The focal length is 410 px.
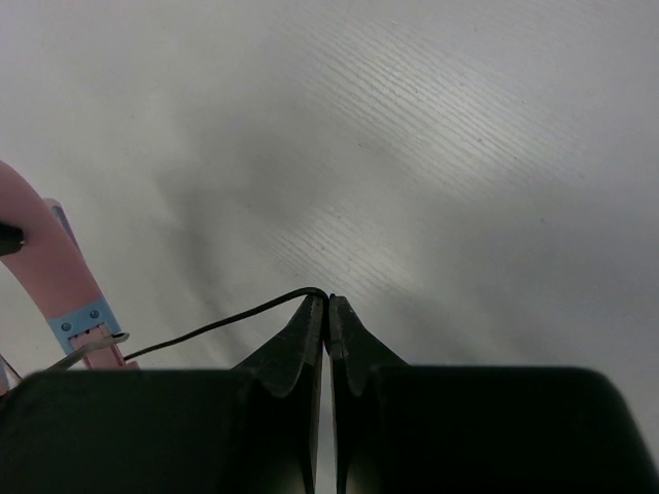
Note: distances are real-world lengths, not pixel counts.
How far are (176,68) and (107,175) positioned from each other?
95 millimetres

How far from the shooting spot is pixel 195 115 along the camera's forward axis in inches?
10.14

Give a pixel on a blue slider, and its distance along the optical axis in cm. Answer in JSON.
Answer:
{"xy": [77, 317], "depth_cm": 20.3}

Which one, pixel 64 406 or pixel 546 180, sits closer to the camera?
pixel 64 406

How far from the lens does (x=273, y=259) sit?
0.821 ft

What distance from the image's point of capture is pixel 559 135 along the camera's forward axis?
0.609 feet

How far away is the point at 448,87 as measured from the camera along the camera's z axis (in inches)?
7.89

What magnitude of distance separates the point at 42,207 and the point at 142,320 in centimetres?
14.2

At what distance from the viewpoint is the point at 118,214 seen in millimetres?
293

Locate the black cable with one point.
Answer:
[221, 322]

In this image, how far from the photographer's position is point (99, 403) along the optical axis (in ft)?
0.105

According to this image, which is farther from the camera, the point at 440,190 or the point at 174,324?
the point at 174,324

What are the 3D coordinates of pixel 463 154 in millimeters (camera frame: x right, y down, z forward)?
(69, -45, 202)

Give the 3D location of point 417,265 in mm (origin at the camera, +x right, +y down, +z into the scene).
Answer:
(49, 11, 218)

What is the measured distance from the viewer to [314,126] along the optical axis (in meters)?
0.229

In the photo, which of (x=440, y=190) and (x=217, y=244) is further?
(x=217, y=244)

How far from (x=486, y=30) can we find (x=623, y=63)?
0.060 m

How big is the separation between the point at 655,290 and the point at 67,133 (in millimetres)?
378

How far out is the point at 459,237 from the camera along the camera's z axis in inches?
8.18
